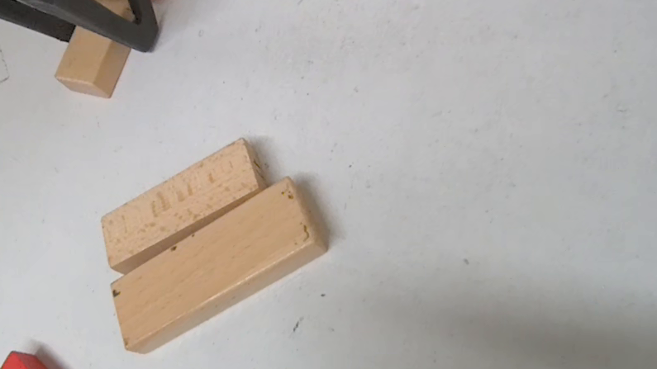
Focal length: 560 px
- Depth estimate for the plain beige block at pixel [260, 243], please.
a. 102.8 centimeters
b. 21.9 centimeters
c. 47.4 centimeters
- b
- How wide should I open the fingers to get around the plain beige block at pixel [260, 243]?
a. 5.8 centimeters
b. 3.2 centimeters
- b
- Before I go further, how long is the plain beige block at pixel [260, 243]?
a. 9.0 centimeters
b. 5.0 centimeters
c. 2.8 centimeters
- a
